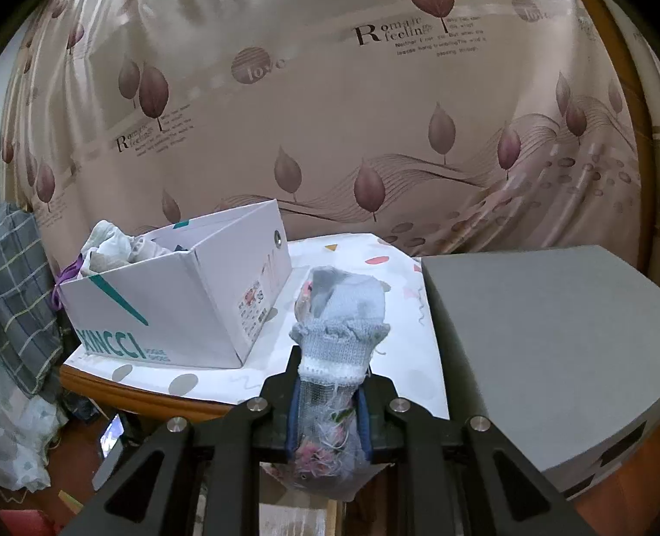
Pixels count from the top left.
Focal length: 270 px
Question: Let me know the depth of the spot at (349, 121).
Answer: 40.9 cm

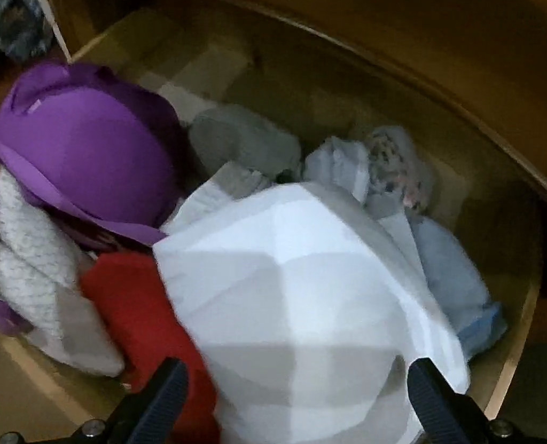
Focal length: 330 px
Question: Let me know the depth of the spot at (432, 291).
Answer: 17.4 cm

